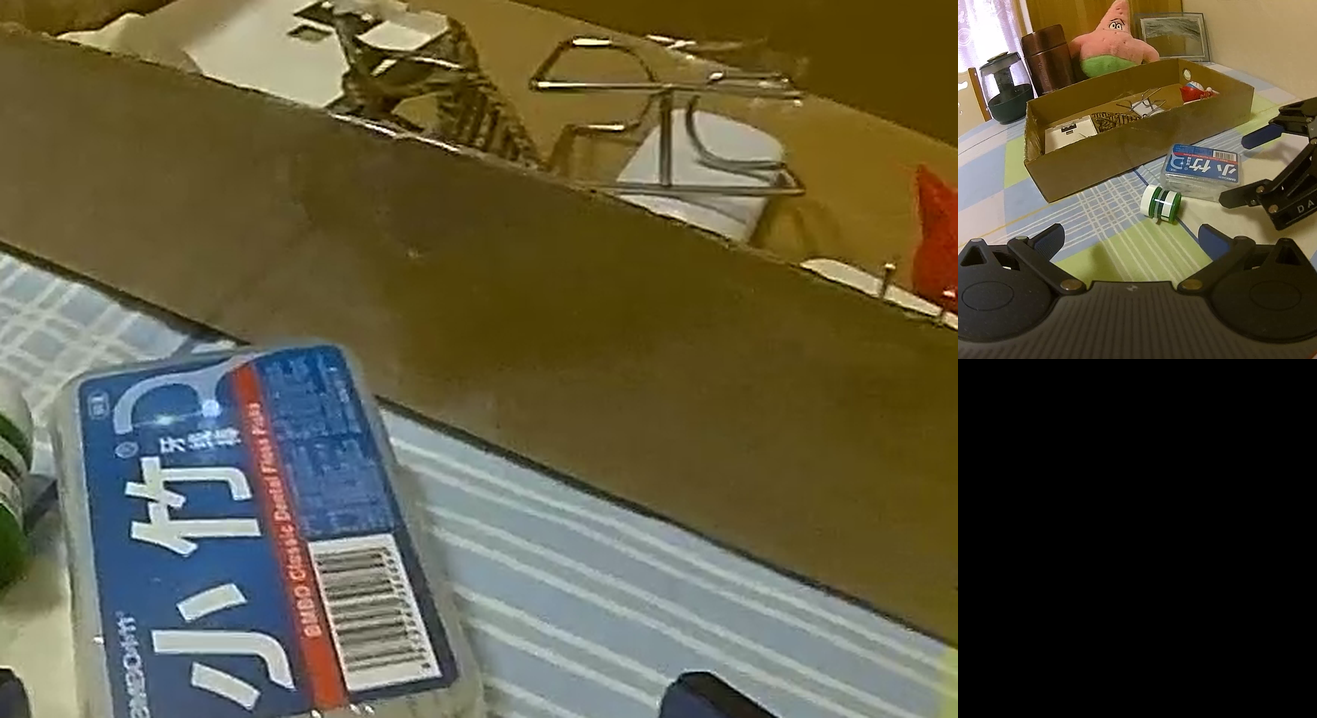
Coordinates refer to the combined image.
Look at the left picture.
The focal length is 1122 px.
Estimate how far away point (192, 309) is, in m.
0.247
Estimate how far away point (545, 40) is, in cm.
36.1
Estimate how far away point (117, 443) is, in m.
0.183
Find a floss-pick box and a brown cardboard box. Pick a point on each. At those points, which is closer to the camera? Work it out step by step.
Floss-pick box: at (280, 567), depth ≈ 16.5 cm
Brown cardboard box: at (647, 339), depth ≈ 18.6 cm
Comparison: 16.5 < 18.6
Closer: floss-pick box
